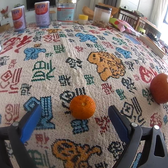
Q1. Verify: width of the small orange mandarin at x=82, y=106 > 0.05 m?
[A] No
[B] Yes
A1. [A] No

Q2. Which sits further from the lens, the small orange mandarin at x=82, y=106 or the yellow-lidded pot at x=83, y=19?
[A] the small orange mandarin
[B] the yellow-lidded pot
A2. [B] the yellow-lidded pot

